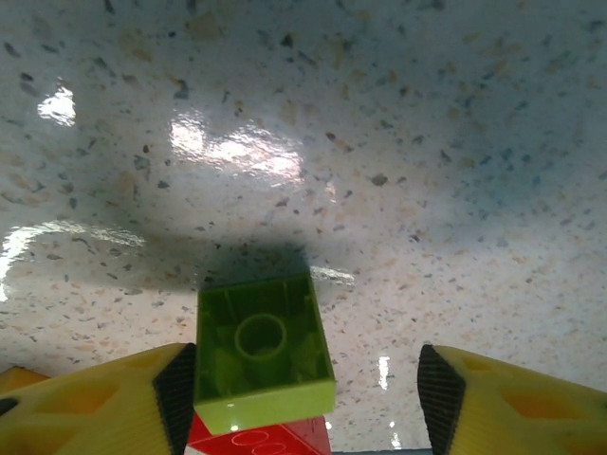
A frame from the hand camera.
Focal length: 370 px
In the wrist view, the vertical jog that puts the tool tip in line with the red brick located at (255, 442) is 5 cm down.
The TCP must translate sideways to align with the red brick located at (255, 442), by 2 cm left.
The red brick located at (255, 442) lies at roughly 13 cm from the camera.
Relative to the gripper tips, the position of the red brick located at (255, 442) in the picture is lower.
